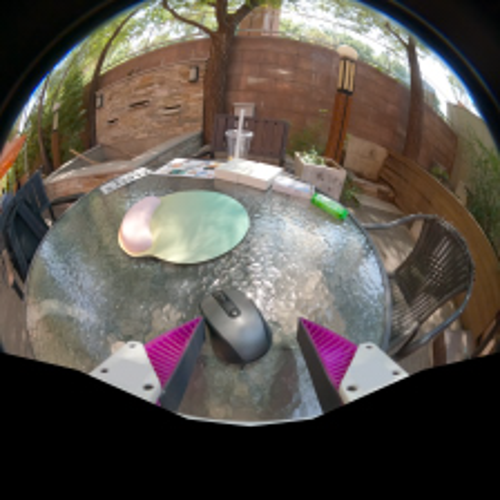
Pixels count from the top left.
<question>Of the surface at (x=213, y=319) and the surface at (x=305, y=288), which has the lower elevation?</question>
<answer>the surface at (x=305, y=288)</answer>
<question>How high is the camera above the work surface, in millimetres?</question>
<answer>206 millimetres</answer>
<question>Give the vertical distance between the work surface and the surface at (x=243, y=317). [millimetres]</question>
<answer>32 millimetres</answer>
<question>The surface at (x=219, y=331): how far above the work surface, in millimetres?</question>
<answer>30 millimetres</answer>
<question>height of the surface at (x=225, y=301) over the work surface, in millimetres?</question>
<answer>29 millimetres</answer>
